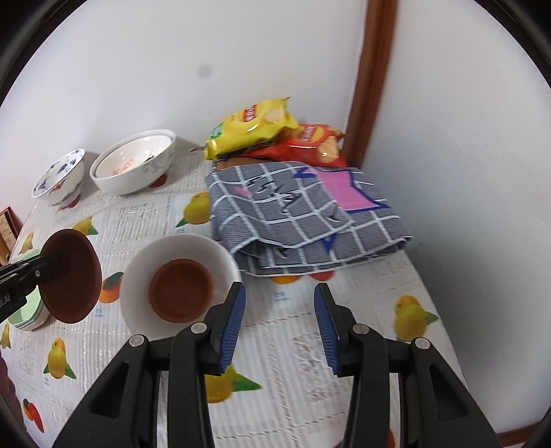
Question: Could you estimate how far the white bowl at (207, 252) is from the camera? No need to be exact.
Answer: It's 8 inches away.

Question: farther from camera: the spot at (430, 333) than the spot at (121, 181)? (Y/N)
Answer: N

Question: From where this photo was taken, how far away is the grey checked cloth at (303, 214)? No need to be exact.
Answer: 11 inches.

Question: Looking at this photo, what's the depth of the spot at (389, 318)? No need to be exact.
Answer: Depth: 9 inches.

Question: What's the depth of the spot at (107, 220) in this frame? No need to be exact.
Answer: About 11 inches from the camera.

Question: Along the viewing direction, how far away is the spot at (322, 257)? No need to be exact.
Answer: About 10 inches.

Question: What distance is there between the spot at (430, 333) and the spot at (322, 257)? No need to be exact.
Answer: They're about 7 inches apart.

